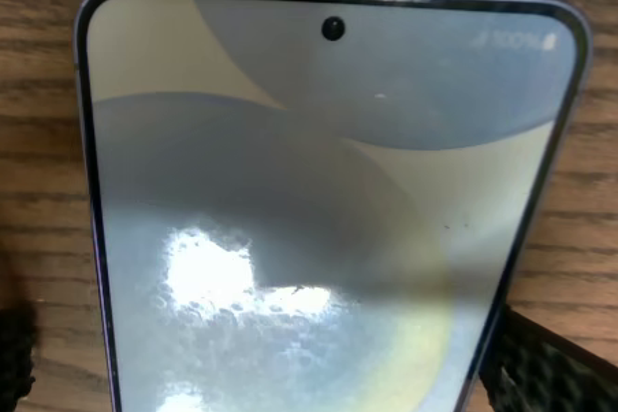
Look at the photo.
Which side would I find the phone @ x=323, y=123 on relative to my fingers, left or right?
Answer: right
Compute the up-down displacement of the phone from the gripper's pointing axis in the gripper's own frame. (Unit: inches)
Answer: 2.0 in up
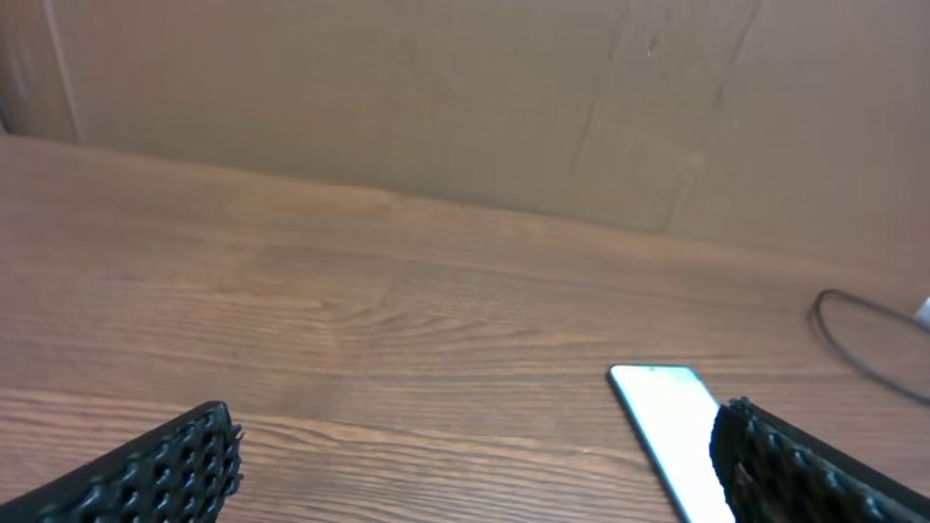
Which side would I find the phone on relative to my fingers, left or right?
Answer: right
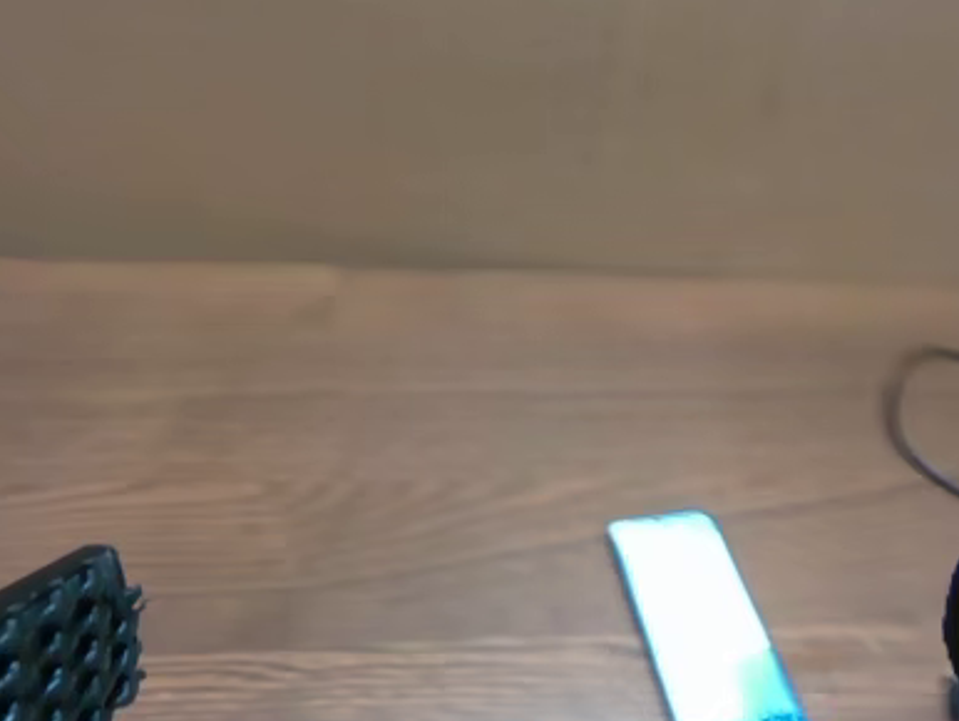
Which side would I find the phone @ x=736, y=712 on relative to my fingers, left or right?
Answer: right
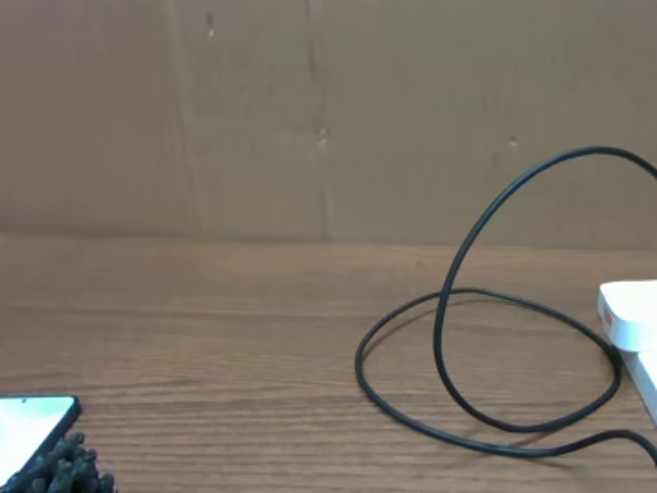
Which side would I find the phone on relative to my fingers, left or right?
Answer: left
